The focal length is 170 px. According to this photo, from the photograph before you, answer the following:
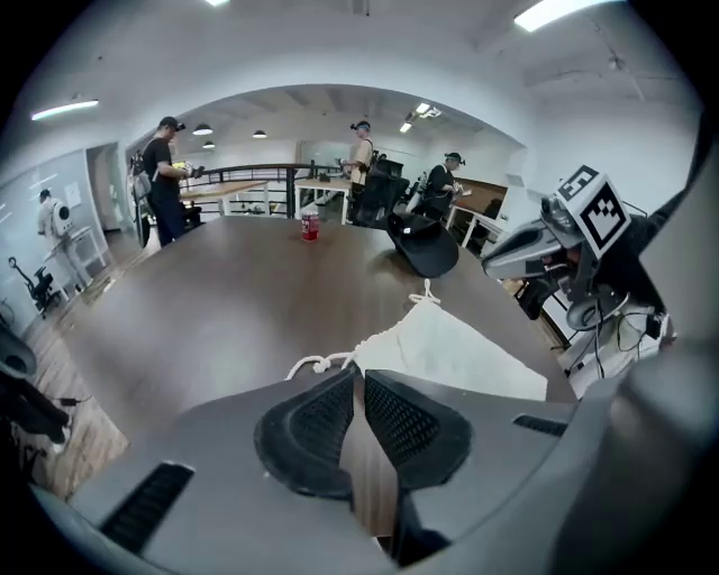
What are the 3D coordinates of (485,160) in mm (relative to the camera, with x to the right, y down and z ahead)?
(2771, -2818, 2716)

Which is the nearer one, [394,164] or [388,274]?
[388,274]

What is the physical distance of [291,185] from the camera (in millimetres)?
2168

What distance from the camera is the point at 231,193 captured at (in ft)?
4.54

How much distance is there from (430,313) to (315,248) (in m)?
0.36

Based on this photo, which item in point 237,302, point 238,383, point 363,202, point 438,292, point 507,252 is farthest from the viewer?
point 363,202

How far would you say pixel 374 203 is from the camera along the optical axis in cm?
178.0

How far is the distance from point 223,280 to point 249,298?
0.10 meters

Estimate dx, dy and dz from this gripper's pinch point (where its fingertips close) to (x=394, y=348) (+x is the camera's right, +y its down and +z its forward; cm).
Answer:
(3.9, 3.3, 11.3)

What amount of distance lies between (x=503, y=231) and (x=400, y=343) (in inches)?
97.37

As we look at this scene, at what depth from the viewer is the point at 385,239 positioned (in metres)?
0.61

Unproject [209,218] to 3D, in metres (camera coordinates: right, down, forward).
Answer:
(-2.843, -1.284, 2.420)

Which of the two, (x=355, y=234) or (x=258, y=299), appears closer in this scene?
(x=258, y=299)

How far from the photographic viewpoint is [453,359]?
22.5 cm

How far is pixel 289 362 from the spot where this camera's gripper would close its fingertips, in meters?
0.15

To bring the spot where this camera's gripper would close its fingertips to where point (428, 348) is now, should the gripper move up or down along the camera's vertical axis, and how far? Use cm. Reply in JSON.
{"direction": "down", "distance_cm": 3.9}

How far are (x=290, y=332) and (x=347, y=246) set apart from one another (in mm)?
340

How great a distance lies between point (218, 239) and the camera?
0.46 m

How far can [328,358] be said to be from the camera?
0.21 m

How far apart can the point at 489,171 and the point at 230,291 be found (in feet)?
14.98

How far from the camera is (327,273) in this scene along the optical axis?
382 millimetres

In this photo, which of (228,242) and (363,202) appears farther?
(363,202)

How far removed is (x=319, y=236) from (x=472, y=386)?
0.56 metres

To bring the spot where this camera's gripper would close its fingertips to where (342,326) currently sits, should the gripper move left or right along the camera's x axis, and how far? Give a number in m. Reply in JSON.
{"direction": "left", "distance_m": 0.039}

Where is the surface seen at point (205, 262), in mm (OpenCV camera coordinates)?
(-411, -64, 351)

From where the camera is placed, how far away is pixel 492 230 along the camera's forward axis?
1968 millimetres

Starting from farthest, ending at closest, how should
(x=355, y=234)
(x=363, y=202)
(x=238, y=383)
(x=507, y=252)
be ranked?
(x=363, y=202)
(x=355, y=234)
(x=507, y=252)
(x=238, y=383)
